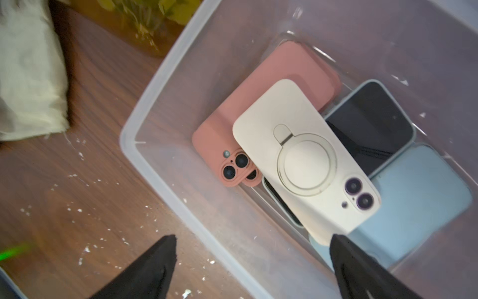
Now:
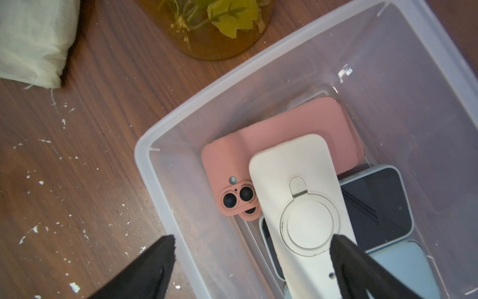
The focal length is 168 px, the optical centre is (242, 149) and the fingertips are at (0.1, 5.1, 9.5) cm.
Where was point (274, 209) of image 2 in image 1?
[267, 163]
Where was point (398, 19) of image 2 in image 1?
out of view
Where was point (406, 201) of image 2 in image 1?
[398, 108]
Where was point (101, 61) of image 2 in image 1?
[93, 92]
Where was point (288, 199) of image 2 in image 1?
[277, 148]
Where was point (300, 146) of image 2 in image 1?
[272, 96]
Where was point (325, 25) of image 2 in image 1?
out of view
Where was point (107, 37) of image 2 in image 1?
[91, 70]
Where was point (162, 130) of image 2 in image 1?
[140, 120]
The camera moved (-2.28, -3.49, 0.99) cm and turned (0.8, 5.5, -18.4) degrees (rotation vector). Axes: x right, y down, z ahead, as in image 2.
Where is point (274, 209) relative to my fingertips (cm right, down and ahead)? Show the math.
In image 1: (267, 163)
Lens distortion: small
With the camera's turn undone = (267, 163) rotated by (-0.8, -5.5, 18.4) degrees = (245, 170)
Parallax in y = 170 - 209 = -39 px
Pixels from centre = 170 - 149 = 21 px
Depth = (focal length * move down - pixels from centre * move ahead) / parallax = (168 * (-3.49) - 21 * 0.99) / (-39) = (-586.32 - 20.79) / (-39) = -607.11 / (-39) = 15.6 cm
Right of the camera ~ 2.9 cm
Down from the camera ~ 5.2 cm
From the fingertips = (right, down, depth) - fingertips = (2.9, 5.2, 15.6) - (0.1, 5.1, 9.5) = (2.8, 0.1, 6.1) cm
If I closed now, would that point be between the fingertips? no
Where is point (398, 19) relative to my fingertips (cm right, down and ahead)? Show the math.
In image 1: out of view, so can't triangulate
Depth ~ 10.3 cm
Right of the camera ~ 9.6 cm
Down from the camera ~ -7.5 cm
From the fingertips = (right, down, depth) - fingertips = (9.6, -7.5, 10.3) - (0.1, 5.1, 9.5) = (9.5, -12.6, 0.8) cm
If I closed now, would that point be between the fingertips? no
